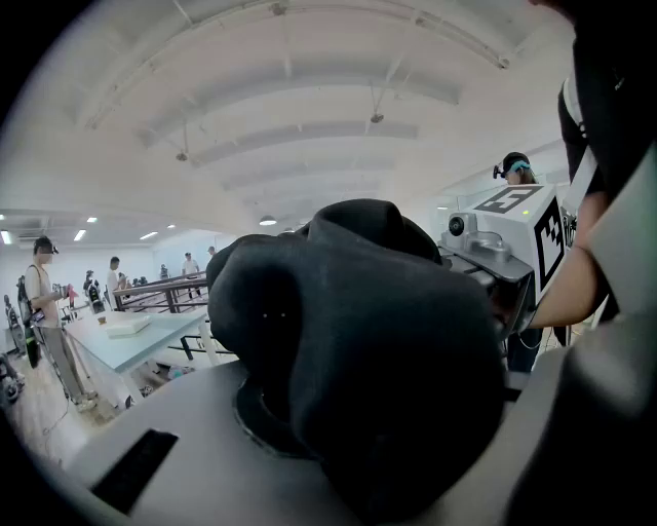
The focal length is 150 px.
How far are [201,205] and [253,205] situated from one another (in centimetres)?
230.1

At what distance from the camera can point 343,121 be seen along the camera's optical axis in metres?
2.60

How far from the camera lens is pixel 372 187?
5.38 meters

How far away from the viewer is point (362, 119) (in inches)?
100.10

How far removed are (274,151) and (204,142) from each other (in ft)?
5.33

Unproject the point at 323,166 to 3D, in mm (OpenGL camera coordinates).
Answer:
(-140, 2800, -4103)

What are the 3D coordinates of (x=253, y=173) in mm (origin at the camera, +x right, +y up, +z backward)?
(-2171, 2579, -3836)

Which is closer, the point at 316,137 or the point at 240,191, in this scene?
the point at 316,137

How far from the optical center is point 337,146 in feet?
10.98

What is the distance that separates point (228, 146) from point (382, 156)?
3962 millimetres

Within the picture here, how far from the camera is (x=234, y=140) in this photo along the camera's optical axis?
253.7cm

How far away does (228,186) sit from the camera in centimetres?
411.4

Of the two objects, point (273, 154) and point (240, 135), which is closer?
point (240, 135)

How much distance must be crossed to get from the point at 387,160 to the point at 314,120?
249.0 centimetres

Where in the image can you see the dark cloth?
(359, 361)

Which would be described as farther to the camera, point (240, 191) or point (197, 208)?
point (240, 191)

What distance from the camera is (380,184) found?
17.105ft

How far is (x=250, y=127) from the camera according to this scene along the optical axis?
235.4 cm
